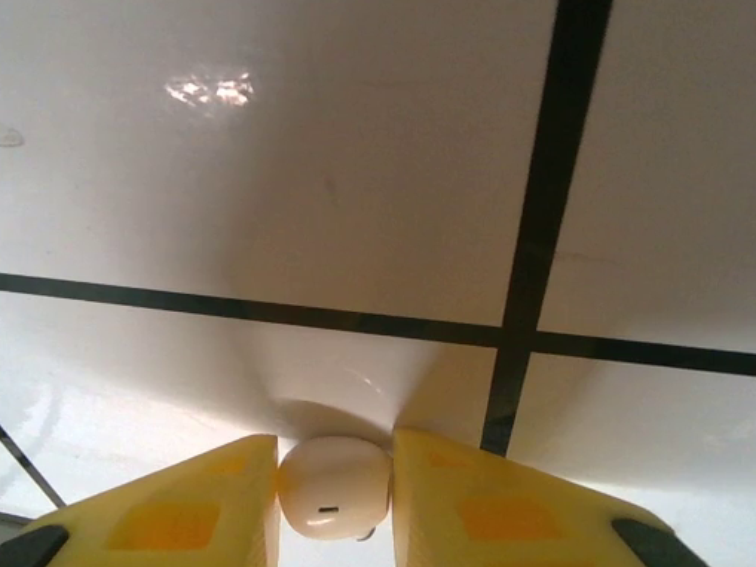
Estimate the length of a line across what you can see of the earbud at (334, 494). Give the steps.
Real size ≈ 1.6 cm
Edge pixels: (334, 437), (334, 539)
Size in pixels = 539 - 437 = 102 px
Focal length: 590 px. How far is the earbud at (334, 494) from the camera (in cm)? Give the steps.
Distance = focal length * real size / size in pixels = 590 * 1.6 / 102 = 9.3 cm
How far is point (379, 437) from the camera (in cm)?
9.3
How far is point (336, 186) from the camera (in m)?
0.061
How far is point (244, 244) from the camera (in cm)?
7.0
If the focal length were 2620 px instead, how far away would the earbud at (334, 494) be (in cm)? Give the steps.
Distance = focal length * real size / size in pixels = 2620 * 1.6 / 102 = 41.1 cm
